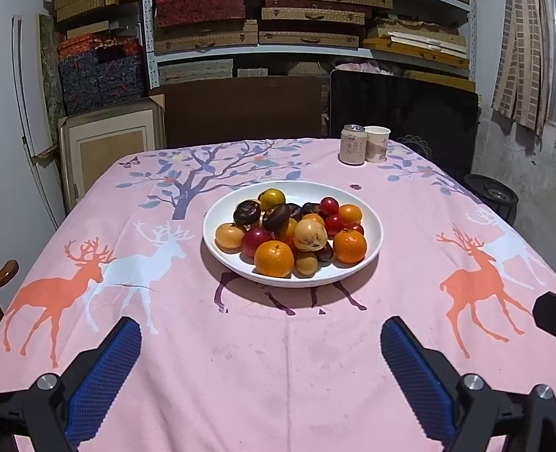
[request] How far into the scene is the drink can at x=352, y=143, counting from the camera? Roughly is fine. Use a full sentence.
[reply] Measured from the camera, the drink can at x=352, y=143 is 68 cm away.
[request] Which of the pink deer-print cloth at x=265, y=402 and the paper cup at x=376, y=143 is at the greater distance from the camera? Use a full sentence.
[reply] Measured from the camera, the farther of the pink deer-print cloth at x=265, y=402 and the paper cup at x=376, y=143 is the paper cup.
[request] depth check: the spot at pixel x=452, y=105 vs the white plate at x=370, y=215, which is farther
Use a full sentence.
[reply] In this photo, of the spot at pixel x=452, y=105 and the white plate at x=370, y=215, the more distant one is the spot at pixel x=452, y=105.
[request] Distance of the spot at pixel x=130, y=5 from the lens? Roughly is fine. Use a full sentence.
[reply] The estimated depth of the spot at pixel x=130, y=5 from the camera is 120 cm.
[request] am i right that the spot at pixel x=86, y=347 is further from camera than the spot at pixel x=154, y=91
[reply] No.
[request] Give me the depth of the spot at pixel x=246, y=381. Roughly is fine. Use a full sentence.
[reply] The camera sees the spot at pixel x=246, y=381 at a depth of 25 cm.
[request] Estimate the distance between the camera and the spot at pixel x=112, y=13. Roughly is fine. Use a full sentence.
[reply] The spot at pixel x=112, y=13 is at a depth of 122 cm.
[request] I need to know if the spot at pixel x=124, y=84 is closer than 330 cm to the camera.
[reply] Yes.
